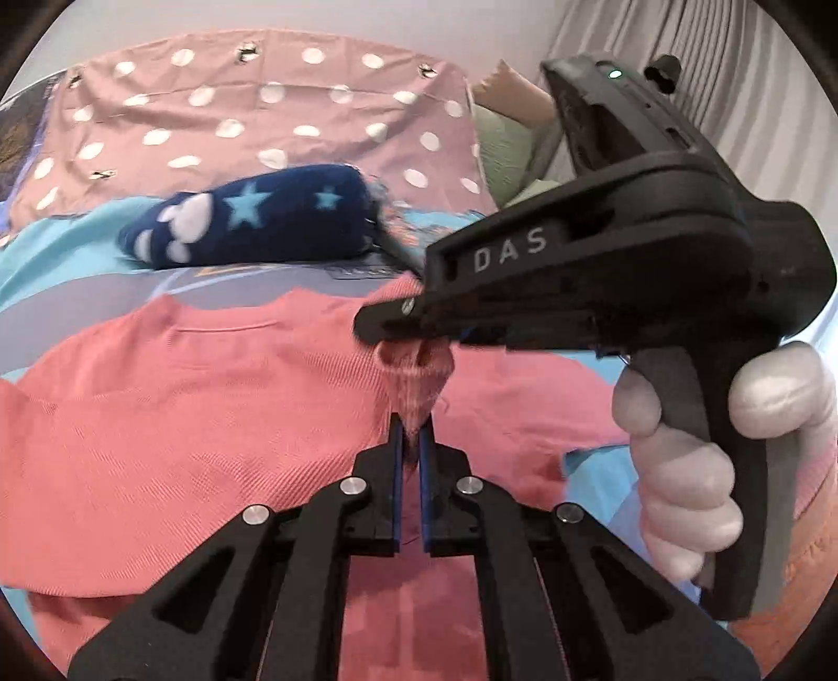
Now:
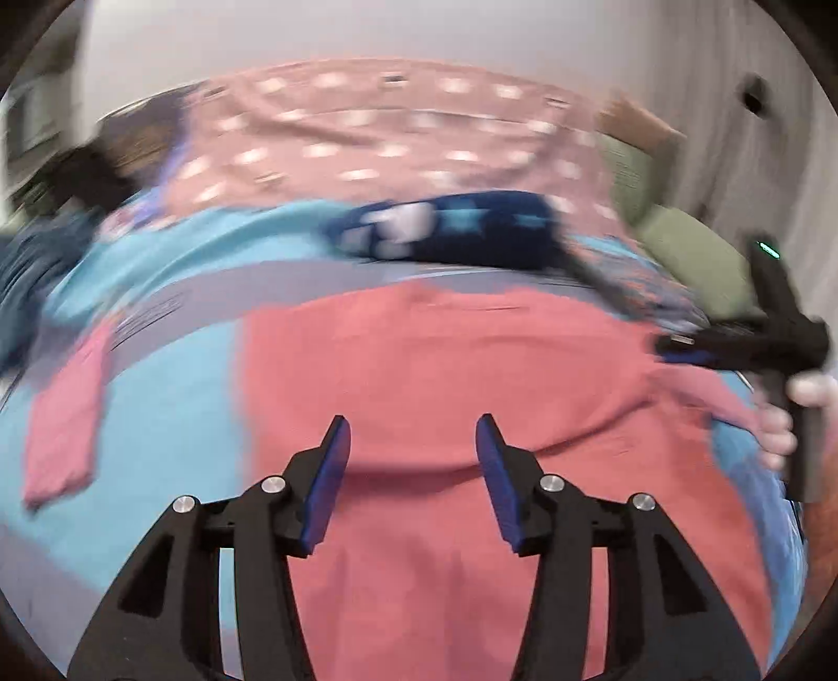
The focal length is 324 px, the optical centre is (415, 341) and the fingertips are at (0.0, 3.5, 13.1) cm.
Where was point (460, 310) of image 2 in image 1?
[198, 336]
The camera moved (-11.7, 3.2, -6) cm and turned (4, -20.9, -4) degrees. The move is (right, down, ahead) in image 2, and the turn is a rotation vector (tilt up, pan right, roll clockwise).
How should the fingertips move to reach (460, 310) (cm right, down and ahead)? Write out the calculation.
Match in image 1: (198, 336)
Lens distortion: too large to triangulate
Estimated depth ≈ 30.4 cm
Right of the camera = (x - centre x) · depth / focal length = (460 - 415) · 30.4 / 324 = 4.2 cm
Down from the camera = (y - centre y) · depth / focal length = (310 - 341) · 30.4 / 324 = -2.9 cm
Offset = (right, down, depth) - fingertips = (4.2, -2.9, 30.4) - (0.0, 3.5, 13.1) = (4.2, -6.4, 17.3) cm
Between the fingers? no
